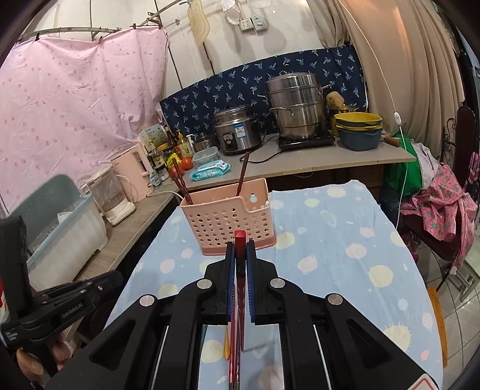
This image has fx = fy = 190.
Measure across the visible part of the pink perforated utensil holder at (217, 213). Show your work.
Real span: about 18.1 cm
Edge pixels: (191, 227), (271, 211)
Span in the image = sqrt((271 - 191)^2 + (227 - 211)^2) = 82 px
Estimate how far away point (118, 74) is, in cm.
78.6
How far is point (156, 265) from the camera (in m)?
0.450
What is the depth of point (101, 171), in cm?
61.7
